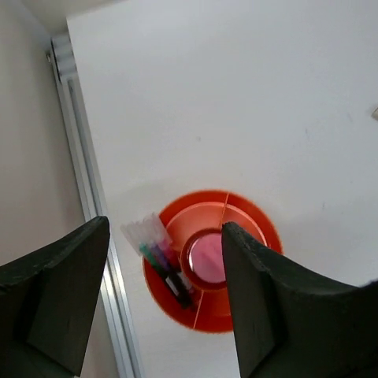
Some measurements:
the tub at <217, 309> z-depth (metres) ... 0.35
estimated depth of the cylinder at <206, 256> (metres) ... 0.26
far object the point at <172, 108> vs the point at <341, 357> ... point at <172, 108>
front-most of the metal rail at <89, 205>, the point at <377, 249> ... point at <377, 249>
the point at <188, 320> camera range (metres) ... 0.32
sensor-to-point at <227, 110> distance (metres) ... 0.46
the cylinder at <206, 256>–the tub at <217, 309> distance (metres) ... 0.12
